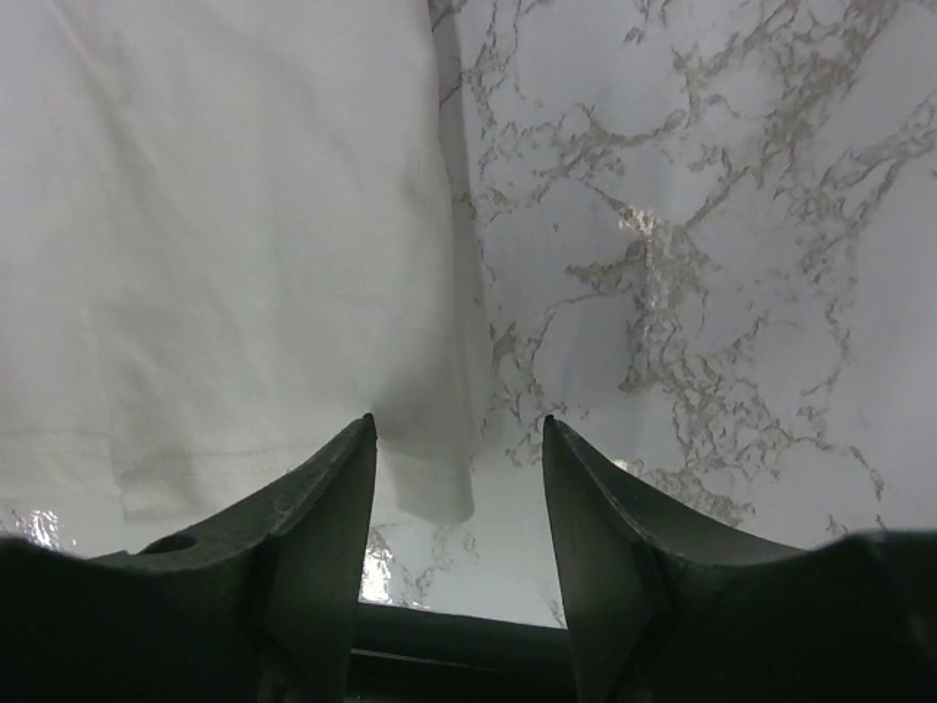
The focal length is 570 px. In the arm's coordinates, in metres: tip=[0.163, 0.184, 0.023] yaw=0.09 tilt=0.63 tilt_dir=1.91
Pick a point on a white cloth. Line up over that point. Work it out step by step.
White cloth: at (226, 235)
Going straight down, the gripper lands at: (467, 413)
Gap right in the picture ≈ -0.065 m
Gap up in the picture ≈ 0.050 m
Picture right, in the arm's axes = (cos(yaw), sin(yaw)) = (cos(0.09), sin(0.09)) = (0.996, 0.090)
Picture up, in the arm's axes = (-sin(yaw), cos(yaw)) = (-0.090, 0.996)
Move = gap right · picture right + gap up · picture up = -0.065 · (0.996, 0.090) + 0.050 · (-0.090, 0.996) = (-0.069, 0.044) m
Target = tip + move = (0.163, 0.184) + (-0.069, 0.044) = (0.094, 0.228) m
Length of the move = √((-0.069)² + 0.044²) = 0.082 m
Lined up before moving (within 0.02 m)? 0.082 ≥ 0.02, so no
